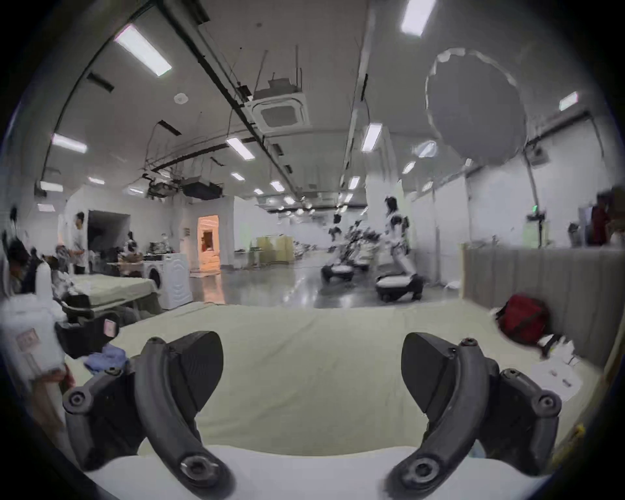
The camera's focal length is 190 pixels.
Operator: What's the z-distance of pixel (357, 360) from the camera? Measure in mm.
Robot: That's 547mm.
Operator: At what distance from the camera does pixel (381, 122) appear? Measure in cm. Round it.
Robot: 503cm or so.
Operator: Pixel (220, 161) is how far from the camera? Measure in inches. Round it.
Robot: 286in, roughly.
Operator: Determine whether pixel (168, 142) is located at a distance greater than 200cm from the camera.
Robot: yes
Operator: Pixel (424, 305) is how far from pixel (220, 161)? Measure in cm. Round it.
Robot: Just about 918cm.
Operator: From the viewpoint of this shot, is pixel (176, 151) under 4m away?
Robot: no
